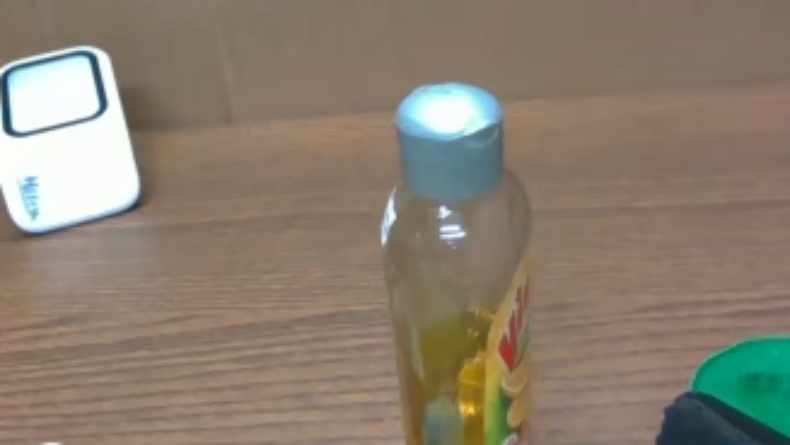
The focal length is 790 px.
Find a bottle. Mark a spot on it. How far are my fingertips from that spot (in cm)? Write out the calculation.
Where the fingertips would meet: at (281, 430), depth ≈ 9.5 cm
Bottle: at (460, 206), depth ≈ 22.8 cm
Ahead = object depth - fingertip depth = 22.8 - 9.5 = 13.3 cm
Right of the fingertips ≈ 5.2 cm
Down from the fingertips ≈ -1.6 cm
Distance = √(ahead² + right² + down²) = √(13.3² + 5.2² + (-1.6)²) = 14.4 cm
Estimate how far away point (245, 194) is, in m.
0.545
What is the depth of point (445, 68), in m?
0.611
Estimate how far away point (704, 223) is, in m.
0.430
